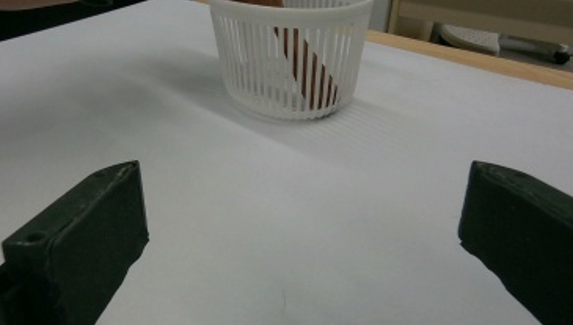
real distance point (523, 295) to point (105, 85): 384 mm.
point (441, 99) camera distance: 321 mm.
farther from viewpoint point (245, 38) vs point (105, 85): Point (105, 85).
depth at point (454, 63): 380 mm.
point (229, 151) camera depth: 266 mm.
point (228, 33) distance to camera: 268 mm.
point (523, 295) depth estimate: 75 mm.
